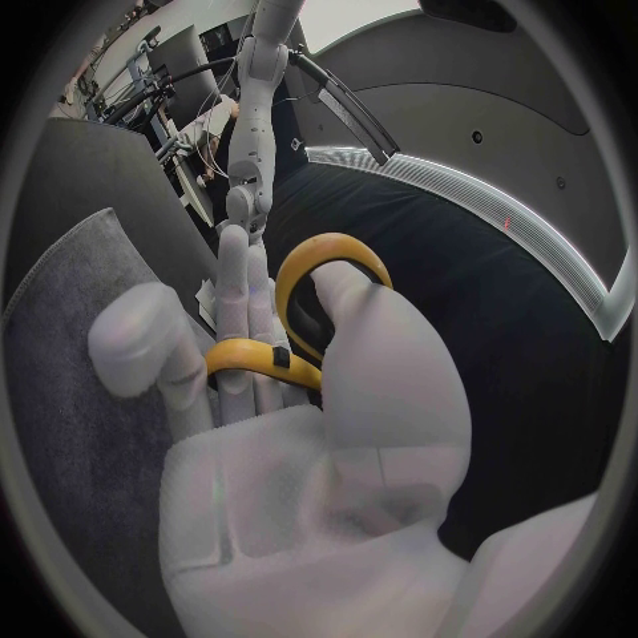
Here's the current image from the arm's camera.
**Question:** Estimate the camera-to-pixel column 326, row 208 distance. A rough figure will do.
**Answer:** about 1.6 meters

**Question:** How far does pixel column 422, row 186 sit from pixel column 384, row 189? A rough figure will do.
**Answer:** about 0.4 meters

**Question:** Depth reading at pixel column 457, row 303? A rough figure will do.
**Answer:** about 0.8 meters

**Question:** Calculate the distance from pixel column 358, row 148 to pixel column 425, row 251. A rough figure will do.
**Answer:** about 1.3 meters

